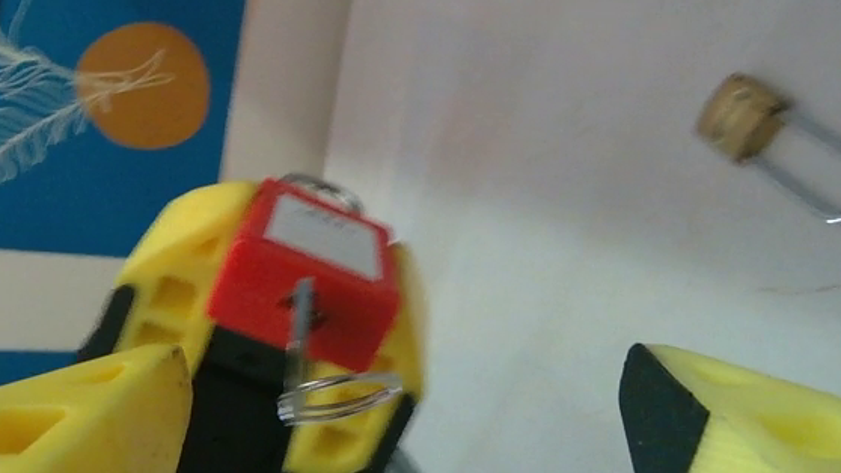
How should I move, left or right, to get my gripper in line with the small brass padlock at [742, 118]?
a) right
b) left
a)
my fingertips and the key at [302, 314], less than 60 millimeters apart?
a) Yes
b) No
a)
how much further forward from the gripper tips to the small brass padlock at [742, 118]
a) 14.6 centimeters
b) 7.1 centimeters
a)
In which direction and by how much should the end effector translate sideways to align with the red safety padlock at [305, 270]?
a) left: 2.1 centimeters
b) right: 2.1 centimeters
a)
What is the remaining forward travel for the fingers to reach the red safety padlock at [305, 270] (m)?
0.030 meters
